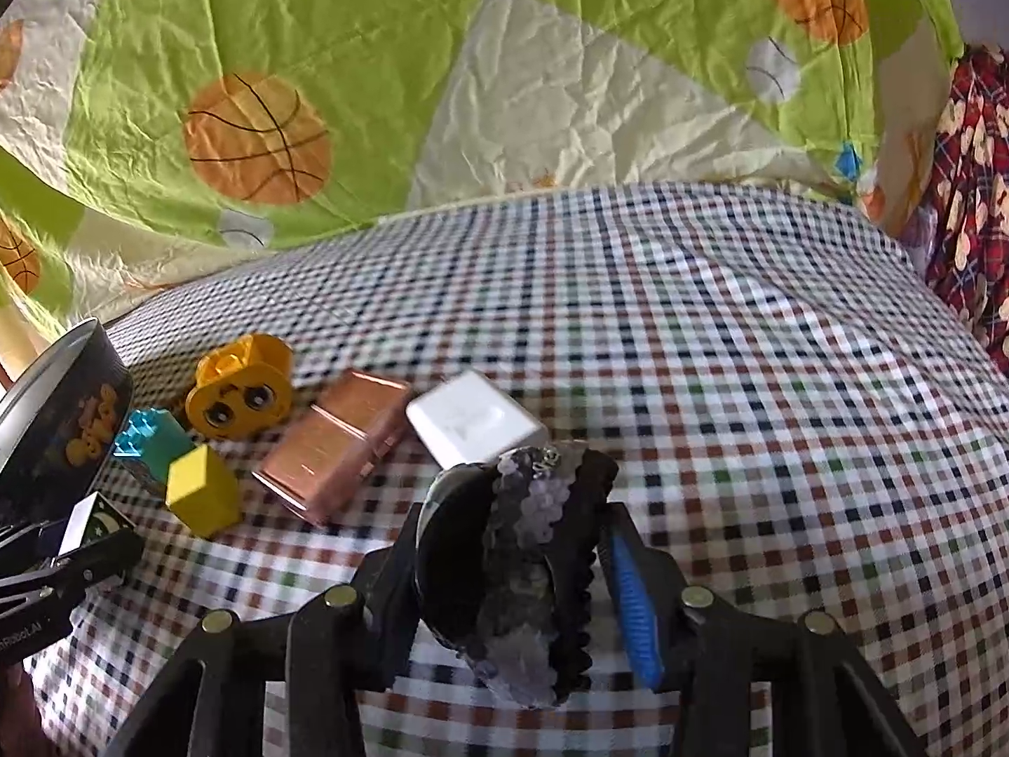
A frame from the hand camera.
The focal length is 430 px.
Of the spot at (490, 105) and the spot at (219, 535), the spot at (219, 535) is lower.
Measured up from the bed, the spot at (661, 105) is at 9.2cm.
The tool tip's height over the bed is 1.9cm.
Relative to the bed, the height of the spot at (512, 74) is 12.7cm.
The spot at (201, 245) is 4.1cm above the bed.
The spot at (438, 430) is 2.0cm above the bed.
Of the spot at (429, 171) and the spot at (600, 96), the spot at (600, 96) is higher.
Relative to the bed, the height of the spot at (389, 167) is 6.0cm.
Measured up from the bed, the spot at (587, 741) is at 0.0cm.
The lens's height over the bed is 13.5cm.
